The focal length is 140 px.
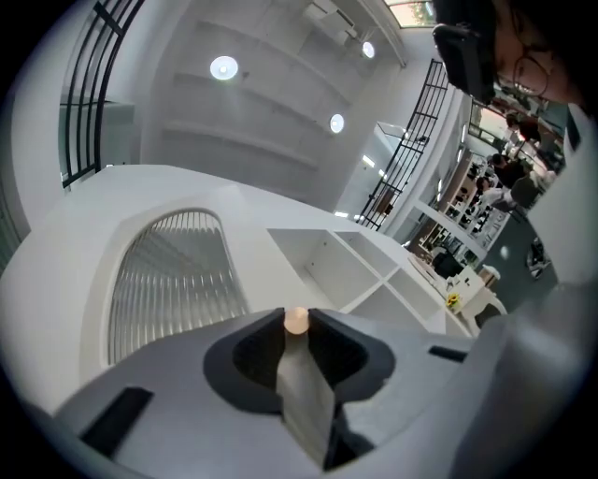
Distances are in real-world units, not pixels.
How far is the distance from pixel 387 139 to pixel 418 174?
2.461 m

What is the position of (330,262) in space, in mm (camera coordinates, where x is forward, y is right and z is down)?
(610, 137, 99)

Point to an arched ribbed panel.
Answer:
[173, 276]

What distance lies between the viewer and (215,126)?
265.5 centimetres

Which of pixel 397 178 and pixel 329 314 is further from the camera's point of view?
pixel 397 178

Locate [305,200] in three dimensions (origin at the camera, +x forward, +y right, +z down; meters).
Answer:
(5.778, 0.247, -1.659)

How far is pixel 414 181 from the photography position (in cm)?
316.8

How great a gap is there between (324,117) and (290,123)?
125.0 cm

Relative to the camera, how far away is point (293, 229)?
49.7 centimetres

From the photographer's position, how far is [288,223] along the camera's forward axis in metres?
1.129

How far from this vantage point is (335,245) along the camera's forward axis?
1.922 ft

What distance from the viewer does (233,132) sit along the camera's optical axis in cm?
296.1

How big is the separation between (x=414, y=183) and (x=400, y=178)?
30.47 inches

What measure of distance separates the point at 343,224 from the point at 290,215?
813 mm

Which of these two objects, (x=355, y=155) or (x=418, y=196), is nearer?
(x=418, y=196)

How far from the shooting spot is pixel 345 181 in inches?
210.46

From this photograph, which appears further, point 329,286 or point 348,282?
point 329,286

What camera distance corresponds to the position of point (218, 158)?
3186 mm
